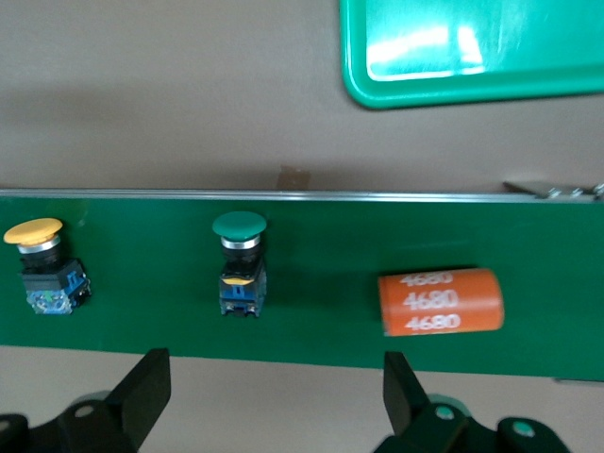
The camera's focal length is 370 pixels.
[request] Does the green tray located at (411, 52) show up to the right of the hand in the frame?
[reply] yes
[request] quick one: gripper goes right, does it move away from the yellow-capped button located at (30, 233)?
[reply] yes
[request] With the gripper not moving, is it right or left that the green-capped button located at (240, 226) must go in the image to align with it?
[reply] right
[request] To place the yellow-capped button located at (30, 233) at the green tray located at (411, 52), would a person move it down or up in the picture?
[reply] up
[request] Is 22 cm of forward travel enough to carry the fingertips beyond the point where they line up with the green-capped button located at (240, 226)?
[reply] yes
